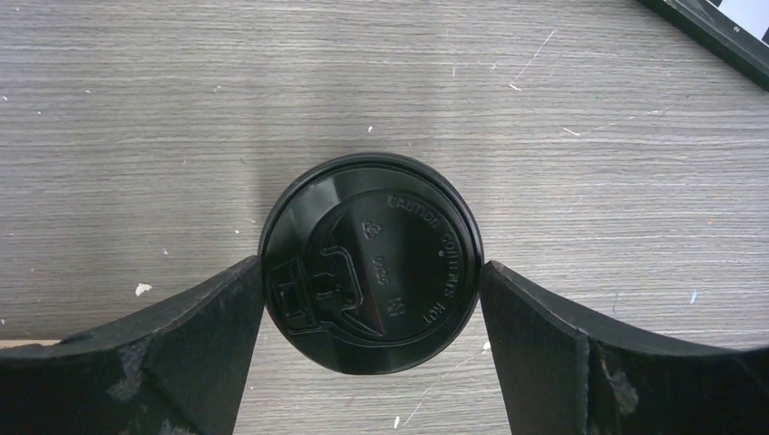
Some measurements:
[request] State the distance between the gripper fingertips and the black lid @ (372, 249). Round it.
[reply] 1 cm
